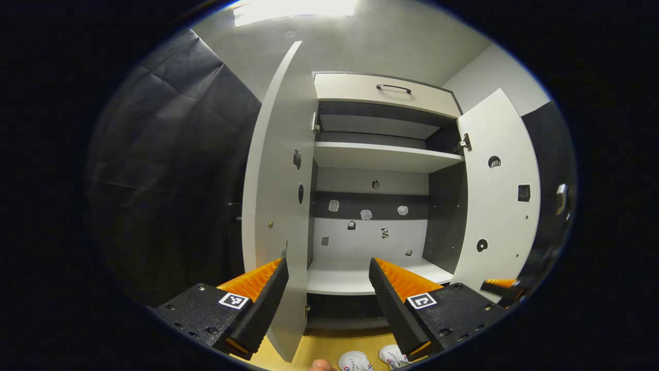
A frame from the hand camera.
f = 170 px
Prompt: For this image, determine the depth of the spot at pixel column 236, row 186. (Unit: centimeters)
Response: 82.2

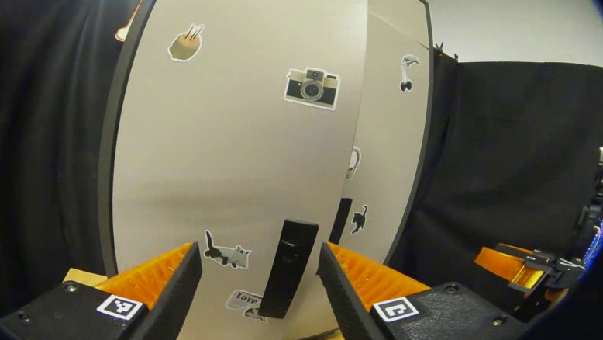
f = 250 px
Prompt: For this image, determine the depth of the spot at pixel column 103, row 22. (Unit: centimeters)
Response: 57.3

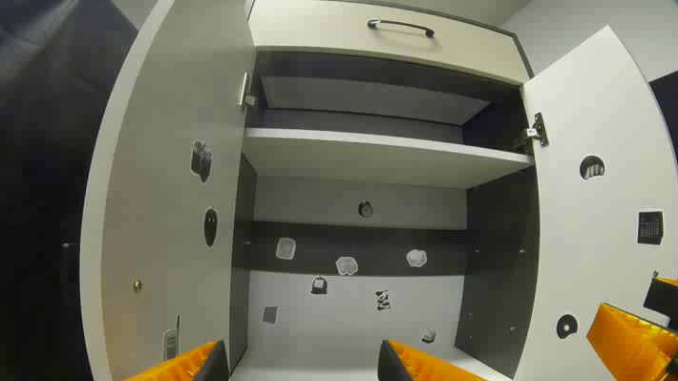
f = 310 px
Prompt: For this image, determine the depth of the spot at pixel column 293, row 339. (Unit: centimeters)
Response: 64.2

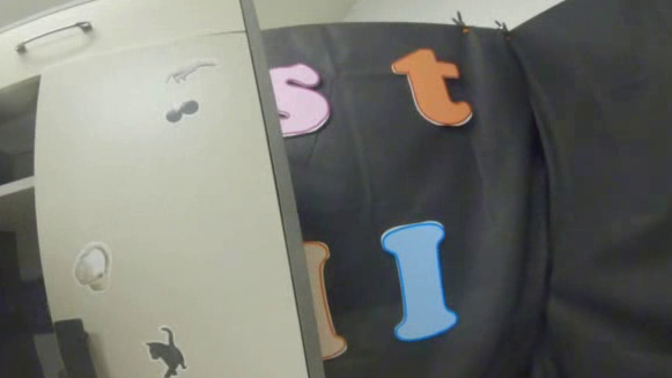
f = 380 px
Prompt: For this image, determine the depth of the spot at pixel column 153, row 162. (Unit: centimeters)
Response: 35.7

